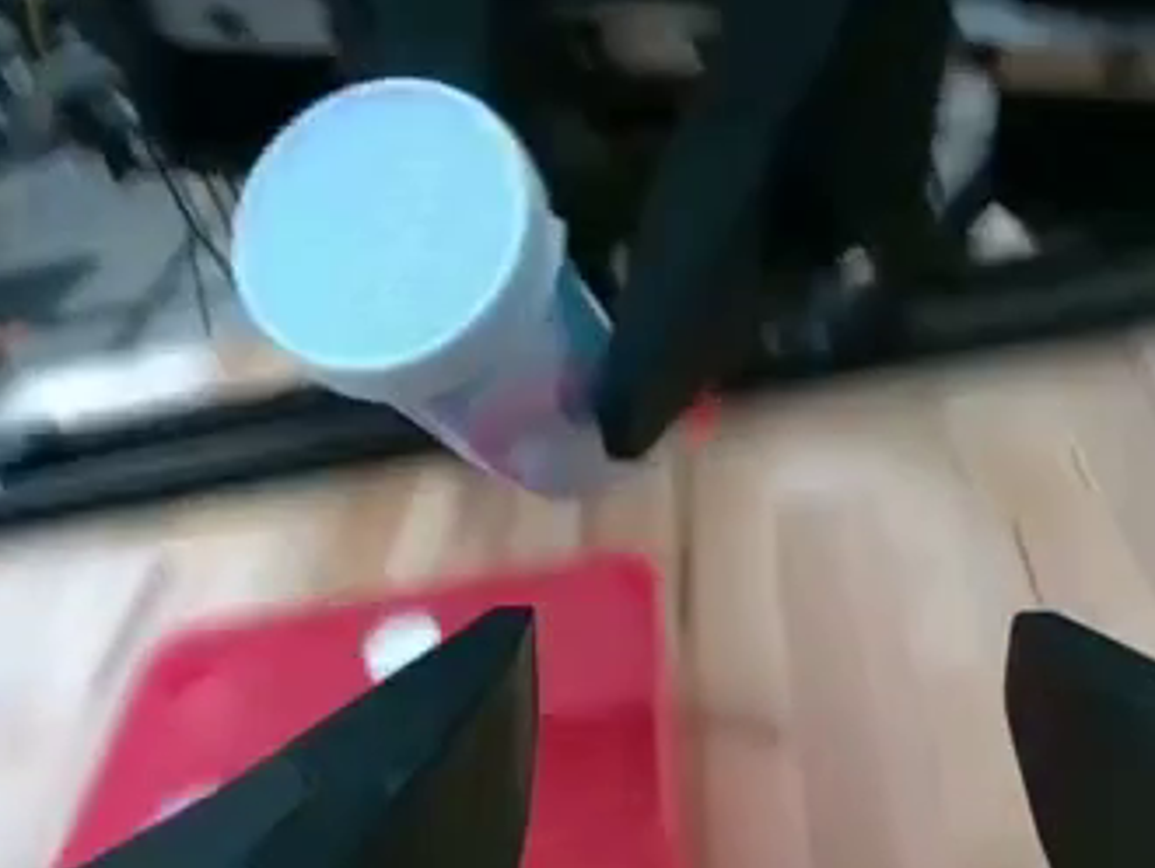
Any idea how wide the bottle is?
Something like 0.024 meters.
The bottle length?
0.037 meters.
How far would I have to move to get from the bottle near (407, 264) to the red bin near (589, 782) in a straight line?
Around 0.320 meters, point to point.
